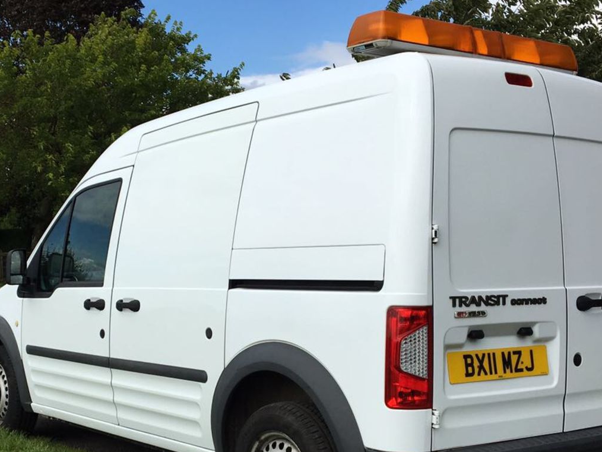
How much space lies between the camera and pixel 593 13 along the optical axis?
616 inches

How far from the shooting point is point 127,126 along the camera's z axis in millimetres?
21500

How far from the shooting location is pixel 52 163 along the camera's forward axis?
19.7 metres

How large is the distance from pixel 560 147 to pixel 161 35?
20.6 metres

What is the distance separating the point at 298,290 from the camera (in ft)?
13.5

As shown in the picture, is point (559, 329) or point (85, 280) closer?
point (559, 329)

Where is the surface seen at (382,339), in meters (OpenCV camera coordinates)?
(0.34, 0.48, 3.69)

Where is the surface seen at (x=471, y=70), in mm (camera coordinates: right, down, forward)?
(772, -701, 4168)

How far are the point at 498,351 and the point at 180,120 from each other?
7.84 ft

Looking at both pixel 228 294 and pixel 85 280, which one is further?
pixel 85 280

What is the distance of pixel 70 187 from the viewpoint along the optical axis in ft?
65.1

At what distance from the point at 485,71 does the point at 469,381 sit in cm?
144

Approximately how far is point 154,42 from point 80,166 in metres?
4.53

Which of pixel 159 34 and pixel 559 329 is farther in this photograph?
pixel 159 34

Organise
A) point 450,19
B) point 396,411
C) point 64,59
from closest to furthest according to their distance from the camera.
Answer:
1. point 396,411
2. point 450,19
3. point 64,59

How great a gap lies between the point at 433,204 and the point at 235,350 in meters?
1.30

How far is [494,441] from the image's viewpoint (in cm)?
392

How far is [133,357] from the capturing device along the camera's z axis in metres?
5.18

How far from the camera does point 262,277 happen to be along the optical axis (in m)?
4.33

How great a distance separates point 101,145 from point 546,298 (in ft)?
58.3

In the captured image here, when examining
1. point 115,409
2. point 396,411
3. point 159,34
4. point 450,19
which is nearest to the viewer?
point 396,411

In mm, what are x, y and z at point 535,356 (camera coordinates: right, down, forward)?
(1086, 609, 4143)

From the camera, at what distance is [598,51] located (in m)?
15.6
